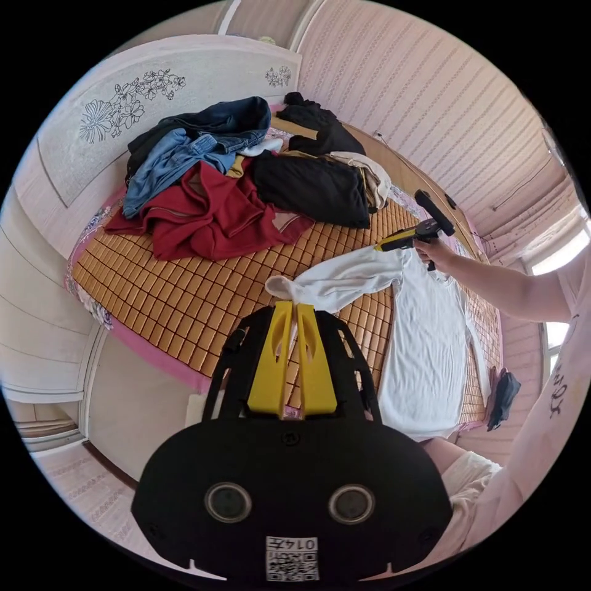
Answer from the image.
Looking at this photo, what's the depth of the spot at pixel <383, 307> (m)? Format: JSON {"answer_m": 0.430}
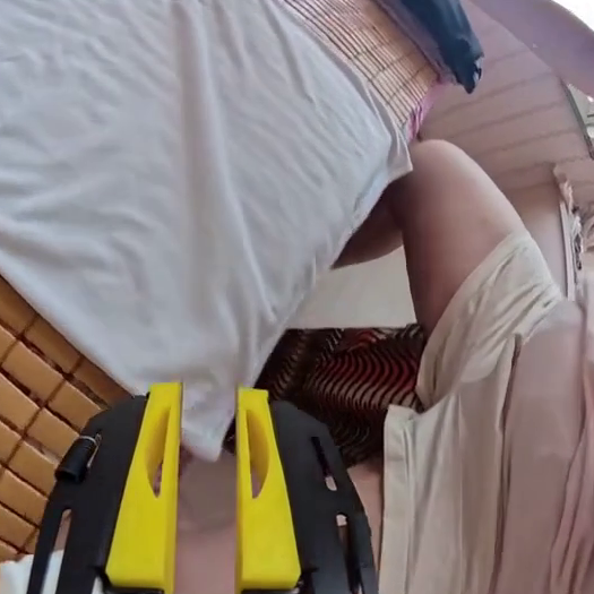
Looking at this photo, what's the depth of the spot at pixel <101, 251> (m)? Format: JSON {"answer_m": 0.183}
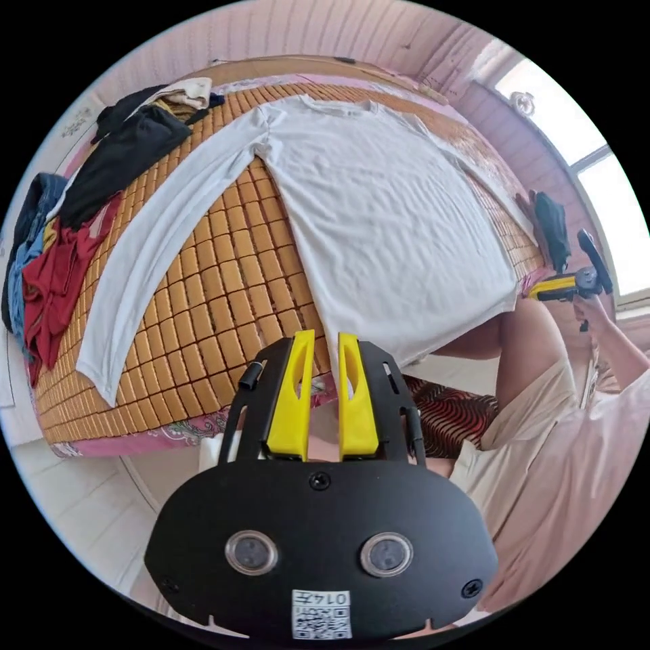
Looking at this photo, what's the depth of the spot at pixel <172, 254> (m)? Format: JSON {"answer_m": 0.191}
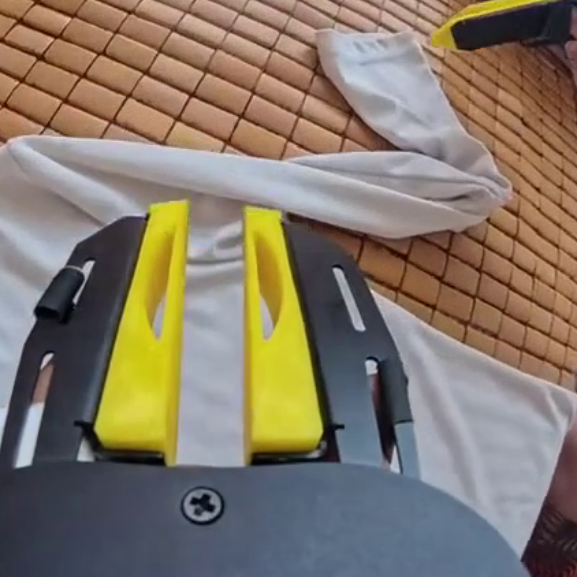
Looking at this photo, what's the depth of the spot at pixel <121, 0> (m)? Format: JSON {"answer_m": 0.371}
